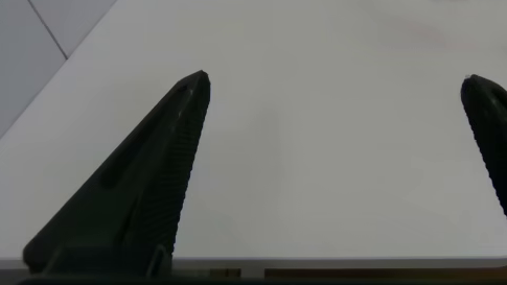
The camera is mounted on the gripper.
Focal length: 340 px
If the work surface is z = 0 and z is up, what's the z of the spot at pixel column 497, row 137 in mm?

146

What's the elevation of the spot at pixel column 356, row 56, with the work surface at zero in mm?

0

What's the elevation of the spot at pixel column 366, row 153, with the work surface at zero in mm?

0

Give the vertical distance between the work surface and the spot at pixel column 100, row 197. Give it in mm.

158

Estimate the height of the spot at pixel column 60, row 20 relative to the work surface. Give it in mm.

38

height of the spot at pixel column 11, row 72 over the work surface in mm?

36

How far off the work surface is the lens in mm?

220

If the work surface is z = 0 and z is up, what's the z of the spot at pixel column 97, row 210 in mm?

159

